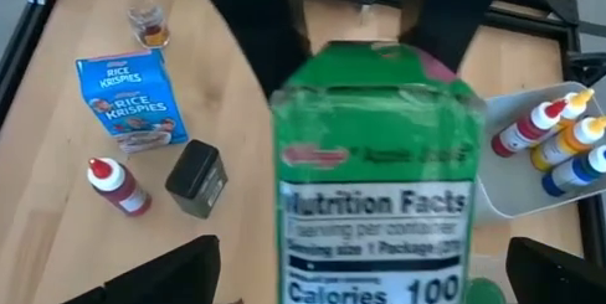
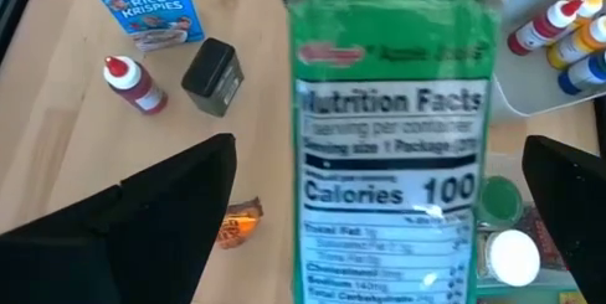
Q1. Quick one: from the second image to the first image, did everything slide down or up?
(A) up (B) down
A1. (B) down

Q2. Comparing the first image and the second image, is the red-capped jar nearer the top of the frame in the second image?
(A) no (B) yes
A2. (B) yes

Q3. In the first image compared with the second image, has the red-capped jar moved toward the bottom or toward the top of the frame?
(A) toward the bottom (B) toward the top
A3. (A) toward the bottom

